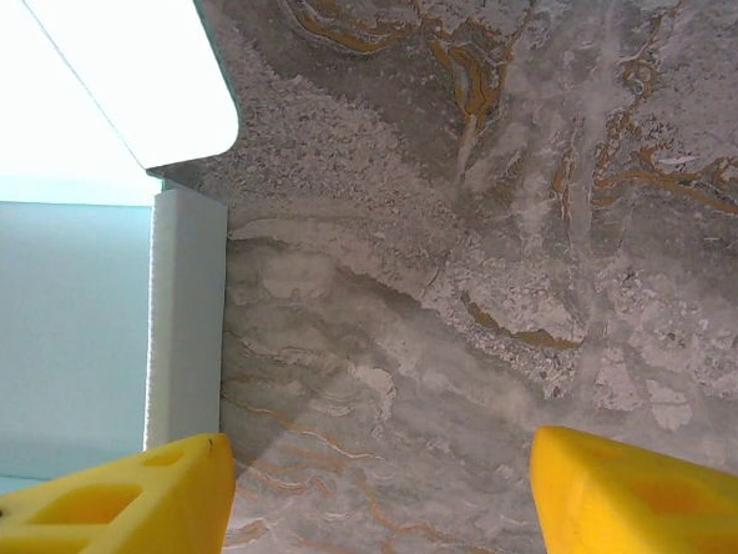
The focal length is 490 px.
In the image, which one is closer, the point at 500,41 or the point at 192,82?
the point at 192,82

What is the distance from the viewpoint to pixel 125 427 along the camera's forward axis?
0.170 metres

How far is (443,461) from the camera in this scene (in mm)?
158

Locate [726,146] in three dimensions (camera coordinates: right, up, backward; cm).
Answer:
(10.9, 4.0, -14.4)

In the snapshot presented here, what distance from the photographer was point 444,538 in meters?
0.159

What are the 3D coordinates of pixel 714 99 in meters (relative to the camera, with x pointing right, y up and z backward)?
(0.105, 0.054, -0.144)

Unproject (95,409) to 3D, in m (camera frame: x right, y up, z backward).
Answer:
(-0.095, -0.046, -0.171)

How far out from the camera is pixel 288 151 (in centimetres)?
16.1

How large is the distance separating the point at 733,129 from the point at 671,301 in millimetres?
55

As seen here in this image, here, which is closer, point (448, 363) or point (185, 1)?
point (185, 1)

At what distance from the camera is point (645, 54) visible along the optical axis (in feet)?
0.479

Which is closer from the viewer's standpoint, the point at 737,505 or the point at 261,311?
the point at 737,505

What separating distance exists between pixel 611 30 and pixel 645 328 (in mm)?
93

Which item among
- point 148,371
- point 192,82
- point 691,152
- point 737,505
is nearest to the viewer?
point 737,505

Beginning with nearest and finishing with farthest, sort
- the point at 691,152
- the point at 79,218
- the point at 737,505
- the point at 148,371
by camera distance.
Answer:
the point at 737,505
the point at 148,371
the point at 691,152
the point at 79,218

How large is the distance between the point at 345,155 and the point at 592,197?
0.260 feet

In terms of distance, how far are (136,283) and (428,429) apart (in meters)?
0.110

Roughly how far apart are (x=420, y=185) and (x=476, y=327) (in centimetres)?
4.9

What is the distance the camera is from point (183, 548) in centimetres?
7.3

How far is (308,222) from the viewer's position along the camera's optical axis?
0.529 feet

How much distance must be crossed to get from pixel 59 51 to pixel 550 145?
130 millimetres

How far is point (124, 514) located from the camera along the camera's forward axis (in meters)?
0.064

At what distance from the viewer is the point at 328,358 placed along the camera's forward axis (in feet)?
0.531
